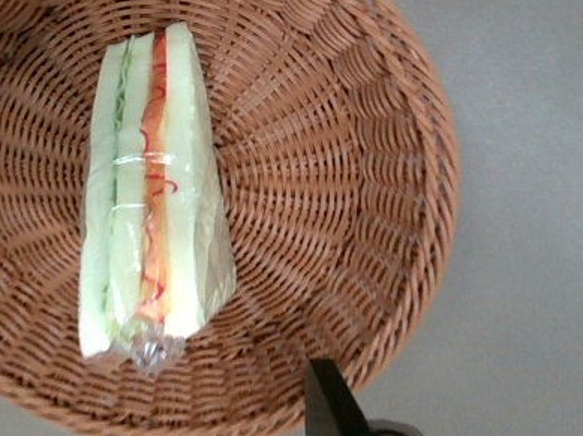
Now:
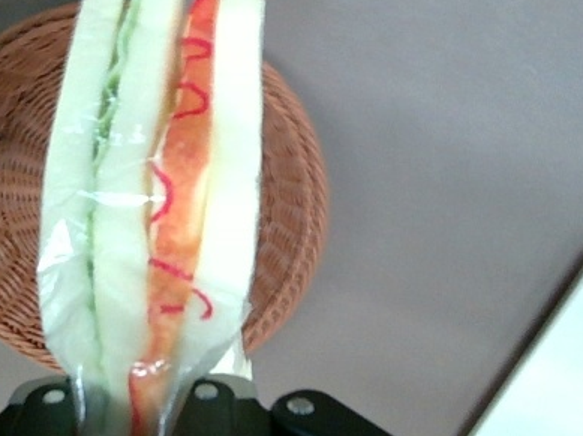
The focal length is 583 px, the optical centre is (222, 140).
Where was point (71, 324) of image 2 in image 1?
moved
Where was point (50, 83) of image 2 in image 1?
[94, 3]
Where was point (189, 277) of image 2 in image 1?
moved
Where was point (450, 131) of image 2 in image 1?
out of view
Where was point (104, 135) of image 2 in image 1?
moved
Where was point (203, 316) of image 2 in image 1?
moved
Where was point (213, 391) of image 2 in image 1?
on the gripper
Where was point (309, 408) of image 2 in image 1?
on the gripper
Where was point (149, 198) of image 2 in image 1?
moved
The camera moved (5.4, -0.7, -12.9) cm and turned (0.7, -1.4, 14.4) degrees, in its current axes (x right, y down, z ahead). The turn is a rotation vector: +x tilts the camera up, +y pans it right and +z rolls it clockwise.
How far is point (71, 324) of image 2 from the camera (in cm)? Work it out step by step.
In image 1: it moved, so can't triangulate
Depth by eye ~ 12.2 cm
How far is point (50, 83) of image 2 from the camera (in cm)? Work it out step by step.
In image 1: (94, 3)
Lens distortion: small
With the camera's turn undone = (94, 3) rotated by (-0.7, 1.4, -14.4) degrees = (80, 45)
Shift in y = 45 - 83 = -38 px
Pixels from centre = 45 - 140 = -95 px
Depth = (focal length * move down - pixels from centre * move ahead) / shift = (583 * (-0.7) - (-95) * (-12.9)) / (-38) = (-408.1 - 1225.5) / (-38) = -1633.6 / (-38) = 43.0 cm
